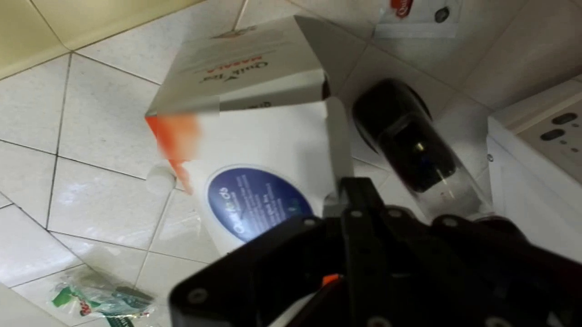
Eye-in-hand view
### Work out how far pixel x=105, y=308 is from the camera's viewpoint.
421 mm

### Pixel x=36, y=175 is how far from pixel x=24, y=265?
147 mm

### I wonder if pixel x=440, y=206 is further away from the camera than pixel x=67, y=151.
No

